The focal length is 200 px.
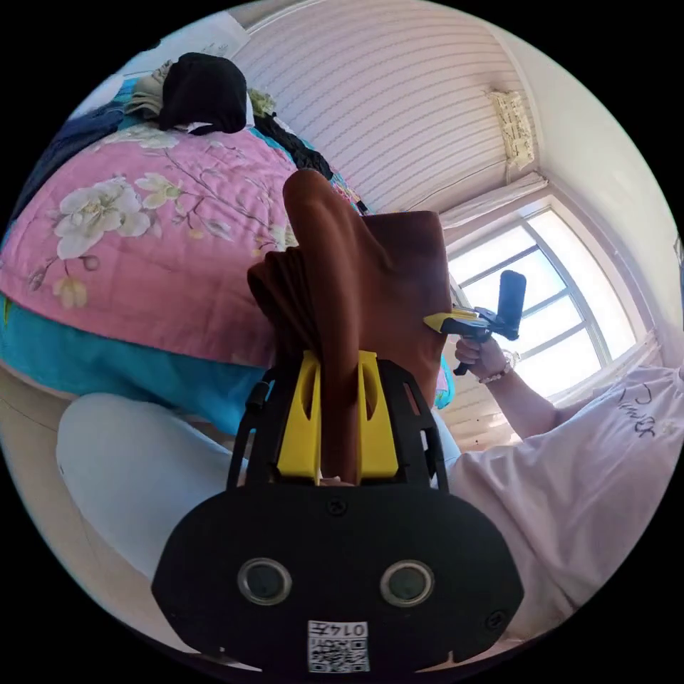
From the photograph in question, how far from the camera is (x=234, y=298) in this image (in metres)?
0.21

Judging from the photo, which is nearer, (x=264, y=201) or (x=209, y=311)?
(x=209, y=311)

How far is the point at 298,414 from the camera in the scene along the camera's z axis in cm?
7.9

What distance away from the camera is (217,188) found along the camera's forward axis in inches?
8.76

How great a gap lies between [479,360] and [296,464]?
375mm

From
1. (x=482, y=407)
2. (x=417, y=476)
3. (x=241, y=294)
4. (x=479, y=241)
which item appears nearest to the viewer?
(x=417, y=476)

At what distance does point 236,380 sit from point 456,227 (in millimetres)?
2744

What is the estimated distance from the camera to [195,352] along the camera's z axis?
17.0 cm

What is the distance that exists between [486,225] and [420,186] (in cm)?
92.8

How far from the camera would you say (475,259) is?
2.03m

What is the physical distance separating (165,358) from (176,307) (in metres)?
0.05

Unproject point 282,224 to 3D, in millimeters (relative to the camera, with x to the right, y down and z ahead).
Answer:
(-119, -242, 338)

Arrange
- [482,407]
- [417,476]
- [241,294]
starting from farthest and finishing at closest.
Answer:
1. [482,407]
2. [241,294]
3. [417,476]

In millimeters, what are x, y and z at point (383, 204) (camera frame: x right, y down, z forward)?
(473, -1693, 1969)

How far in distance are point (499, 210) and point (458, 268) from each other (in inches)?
37.89

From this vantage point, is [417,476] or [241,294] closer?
[417,476]

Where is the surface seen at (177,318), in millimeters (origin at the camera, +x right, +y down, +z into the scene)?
(-163, -30, 156)

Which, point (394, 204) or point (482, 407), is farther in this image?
point (394, 204)

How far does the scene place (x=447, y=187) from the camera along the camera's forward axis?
1.73 m

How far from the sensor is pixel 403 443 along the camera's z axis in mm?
69

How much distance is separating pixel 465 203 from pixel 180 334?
2956 mm

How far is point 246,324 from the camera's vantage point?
0.721 ft

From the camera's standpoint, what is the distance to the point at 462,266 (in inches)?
83.82
